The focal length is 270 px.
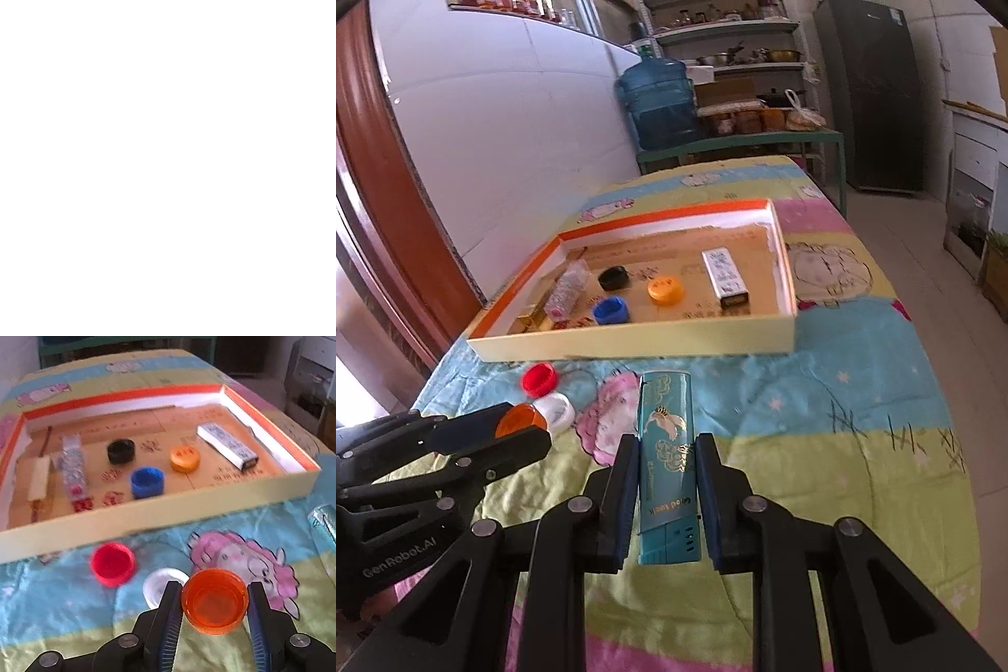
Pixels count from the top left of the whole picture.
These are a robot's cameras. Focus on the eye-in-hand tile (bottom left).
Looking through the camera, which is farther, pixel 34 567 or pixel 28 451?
pixel 28 451

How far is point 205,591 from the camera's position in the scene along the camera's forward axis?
0.397 ft

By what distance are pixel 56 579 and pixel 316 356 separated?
165.0cm

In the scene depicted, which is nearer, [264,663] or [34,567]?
[264,663]

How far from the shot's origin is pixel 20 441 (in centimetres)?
30.3

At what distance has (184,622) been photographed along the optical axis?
0.515ft

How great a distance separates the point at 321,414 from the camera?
1300 millimetres

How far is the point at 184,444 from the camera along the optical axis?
29.6cm

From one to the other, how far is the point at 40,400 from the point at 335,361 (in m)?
1.409

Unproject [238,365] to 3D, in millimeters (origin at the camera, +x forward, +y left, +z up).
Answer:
(2157, -586, 1269)

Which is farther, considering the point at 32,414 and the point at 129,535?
the point at 32,414

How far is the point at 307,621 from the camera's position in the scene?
149 millimetres

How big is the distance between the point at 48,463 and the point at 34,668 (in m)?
0.217

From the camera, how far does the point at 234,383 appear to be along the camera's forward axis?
493 millimetres

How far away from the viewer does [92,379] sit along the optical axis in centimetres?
51.3

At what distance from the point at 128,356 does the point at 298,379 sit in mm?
1283

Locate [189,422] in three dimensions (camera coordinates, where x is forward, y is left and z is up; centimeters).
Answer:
(34.0, -2.5, 10.6)

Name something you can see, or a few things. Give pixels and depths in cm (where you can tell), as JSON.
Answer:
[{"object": "shallow cardboard tray", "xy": [151, 522], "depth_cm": 20.5}, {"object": "white cap", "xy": [159, 585]}, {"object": "red cap", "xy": [112, 562], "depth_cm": 18.6}, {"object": "black cap", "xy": [121, 449], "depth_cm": 27.4}, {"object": "orange bottle cap", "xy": [215, 606], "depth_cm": 11.8}, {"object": "white box", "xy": [228, 445], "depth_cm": 27.9}]
